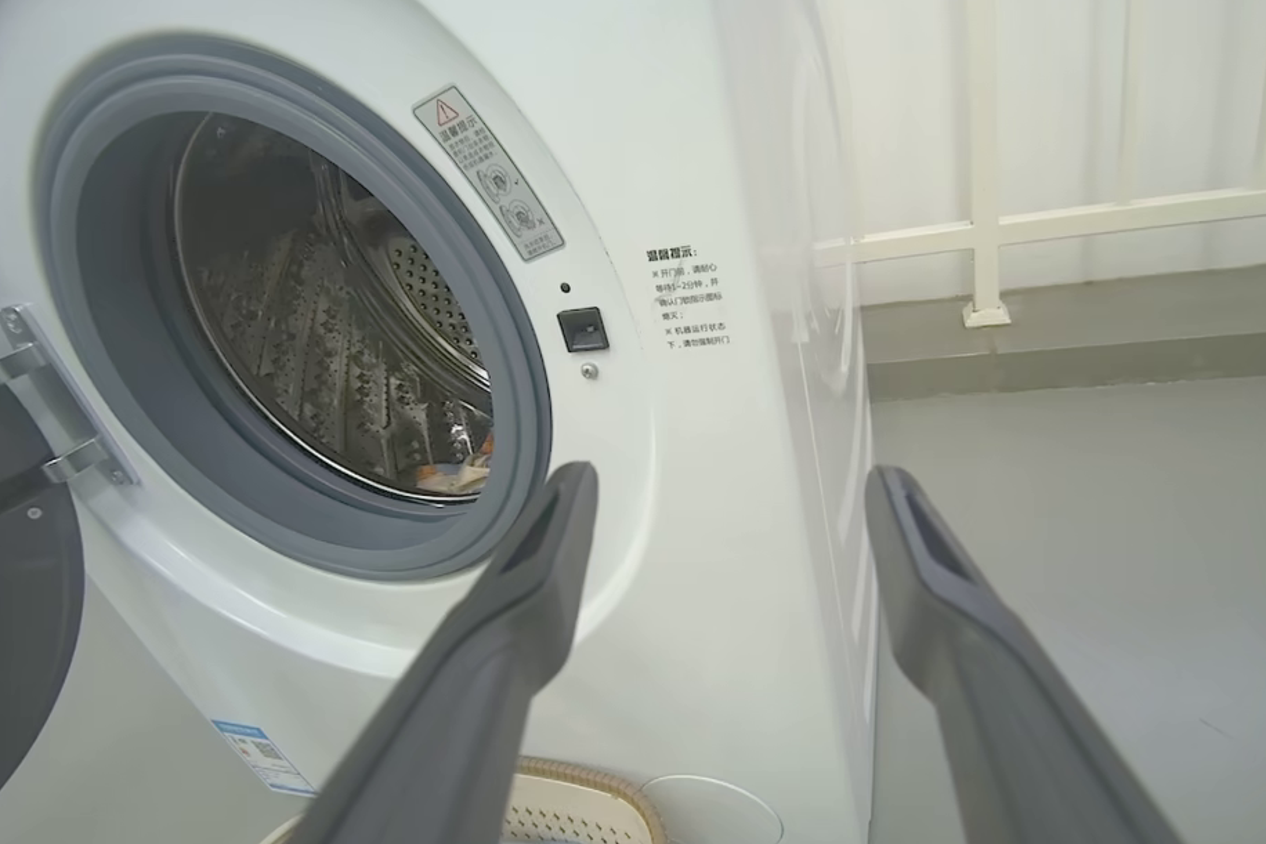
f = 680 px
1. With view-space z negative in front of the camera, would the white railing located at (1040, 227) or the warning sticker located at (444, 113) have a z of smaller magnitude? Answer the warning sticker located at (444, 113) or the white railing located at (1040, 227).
The warning sticker
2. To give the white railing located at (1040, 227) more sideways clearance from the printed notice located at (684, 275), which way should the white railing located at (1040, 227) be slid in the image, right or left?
Right
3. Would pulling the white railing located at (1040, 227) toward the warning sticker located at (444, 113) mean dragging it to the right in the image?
No
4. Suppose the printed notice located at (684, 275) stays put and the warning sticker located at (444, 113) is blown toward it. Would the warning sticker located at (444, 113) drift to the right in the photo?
Yes
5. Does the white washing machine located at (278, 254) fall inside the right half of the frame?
No
